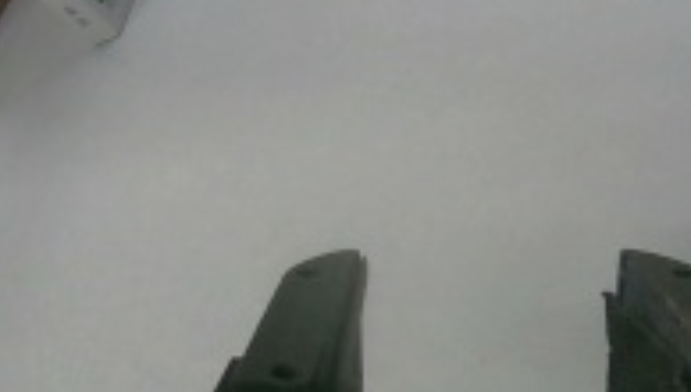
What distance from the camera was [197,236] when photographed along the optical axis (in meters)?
0.227

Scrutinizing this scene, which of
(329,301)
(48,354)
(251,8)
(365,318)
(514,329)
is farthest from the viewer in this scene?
(251,8)

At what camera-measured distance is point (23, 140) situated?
1.062 ft

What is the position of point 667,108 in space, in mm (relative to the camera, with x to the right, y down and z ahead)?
(67, -18, 156)

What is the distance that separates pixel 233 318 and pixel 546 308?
3.40 inches

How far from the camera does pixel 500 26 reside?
0.197 meters

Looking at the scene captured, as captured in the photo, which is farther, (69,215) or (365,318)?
(69,215)

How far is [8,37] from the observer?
1.271 ft

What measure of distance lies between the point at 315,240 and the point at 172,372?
5.2cm

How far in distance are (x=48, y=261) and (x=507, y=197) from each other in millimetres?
169

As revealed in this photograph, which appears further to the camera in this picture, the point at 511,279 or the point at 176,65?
the point at 176,65

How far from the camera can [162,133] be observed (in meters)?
0.265

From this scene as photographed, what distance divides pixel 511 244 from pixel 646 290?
7.3cm

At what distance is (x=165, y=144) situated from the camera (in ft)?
0.854

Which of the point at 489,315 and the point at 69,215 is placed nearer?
the point at 489,315

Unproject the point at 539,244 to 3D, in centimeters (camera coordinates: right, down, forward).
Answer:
(4.0, 1.0, 15.8)

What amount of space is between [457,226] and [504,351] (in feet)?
0.110

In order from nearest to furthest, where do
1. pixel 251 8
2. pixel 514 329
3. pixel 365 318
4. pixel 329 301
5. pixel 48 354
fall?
pixel 329 301
pixel 514 329
pixel 365 318
pixel 48 354
pixel 251 8

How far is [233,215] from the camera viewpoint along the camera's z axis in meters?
0.222

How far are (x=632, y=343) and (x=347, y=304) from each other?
0.035m

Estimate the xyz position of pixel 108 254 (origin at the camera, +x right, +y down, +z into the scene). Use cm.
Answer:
(-7.3, 1.9, 24.8)

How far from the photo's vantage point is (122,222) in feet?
0.830

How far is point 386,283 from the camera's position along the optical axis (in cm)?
17.7
